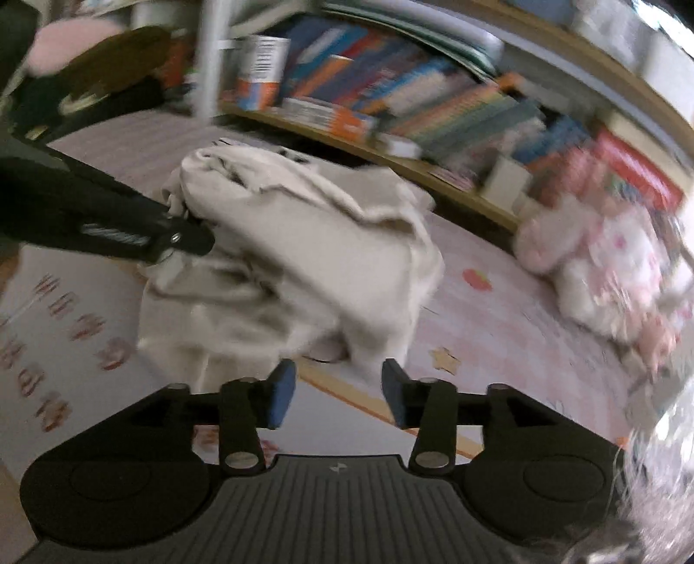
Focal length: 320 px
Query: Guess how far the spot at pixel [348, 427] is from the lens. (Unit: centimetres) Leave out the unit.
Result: 18.4
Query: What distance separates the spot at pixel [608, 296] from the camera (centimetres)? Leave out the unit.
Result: 28.8
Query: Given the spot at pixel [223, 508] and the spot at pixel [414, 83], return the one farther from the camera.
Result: spot at pixel [414, 83]
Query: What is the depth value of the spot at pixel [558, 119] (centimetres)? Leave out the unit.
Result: 36.2
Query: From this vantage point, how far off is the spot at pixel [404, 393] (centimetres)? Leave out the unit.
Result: 9.3
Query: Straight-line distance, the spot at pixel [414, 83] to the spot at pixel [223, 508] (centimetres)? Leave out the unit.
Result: 53.7
